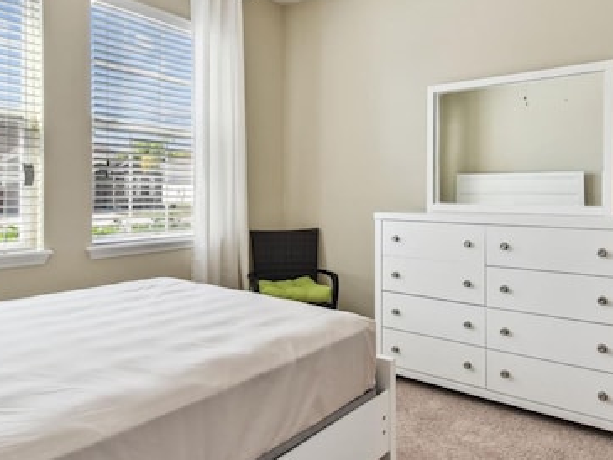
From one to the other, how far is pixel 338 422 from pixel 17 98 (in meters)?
2.30

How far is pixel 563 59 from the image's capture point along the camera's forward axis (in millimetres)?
2757

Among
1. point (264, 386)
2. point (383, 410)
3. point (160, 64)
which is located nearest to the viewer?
point (264, 386)

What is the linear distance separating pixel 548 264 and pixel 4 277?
277cm

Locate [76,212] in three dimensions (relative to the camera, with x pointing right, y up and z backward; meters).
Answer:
(-1.31, 0.11, -2.90)

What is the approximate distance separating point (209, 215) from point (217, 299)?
1319mm

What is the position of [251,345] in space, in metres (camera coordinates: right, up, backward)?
(-0.17, -0.35, -1.59)

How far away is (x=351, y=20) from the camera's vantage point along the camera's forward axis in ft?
12.0

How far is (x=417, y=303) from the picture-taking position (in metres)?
2.98

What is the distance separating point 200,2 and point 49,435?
2.97 m

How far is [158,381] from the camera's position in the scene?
1.33 meters

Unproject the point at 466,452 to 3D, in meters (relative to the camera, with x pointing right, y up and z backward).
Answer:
(0.72, -0.99, -2.30)

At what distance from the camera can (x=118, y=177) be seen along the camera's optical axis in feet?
10.3

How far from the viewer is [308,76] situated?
3959 millimetres

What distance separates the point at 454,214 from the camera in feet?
9.40

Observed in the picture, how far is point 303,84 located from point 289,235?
125 cm

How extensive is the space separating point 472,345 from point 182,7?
9.33 feet

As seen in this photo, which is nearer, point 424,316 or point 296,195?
point 424,316

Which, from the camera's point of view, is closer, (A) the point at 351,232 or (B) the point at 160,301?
(B) the point at 160,301

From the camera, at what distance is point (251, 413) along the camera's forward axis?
4.77 ft

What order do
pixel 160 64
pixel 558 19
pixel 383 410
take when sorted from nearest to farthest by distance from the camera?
1. pixel 383 410
2. pixel 558 19
3. pixel 160 64

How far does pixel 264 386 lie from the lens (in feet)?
4.91

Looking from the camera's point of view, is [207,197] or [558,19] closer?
[558,19]
